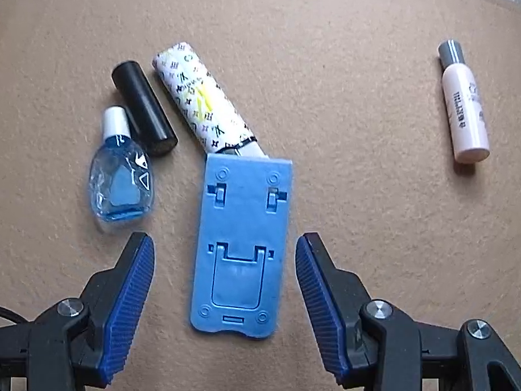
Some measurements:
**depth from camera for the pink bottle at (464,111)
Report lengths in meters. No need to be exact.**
0.15 m

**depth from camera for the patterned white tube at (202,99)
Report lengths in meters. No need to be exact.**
0.17 m

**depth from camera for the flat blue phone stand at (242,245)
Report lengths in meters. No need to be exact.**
0.14 m

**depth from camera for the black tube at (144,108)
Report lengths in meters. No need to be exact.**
0.17 m

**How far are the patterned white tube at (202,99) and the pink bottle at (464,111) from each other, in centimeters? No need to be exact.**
14 cm

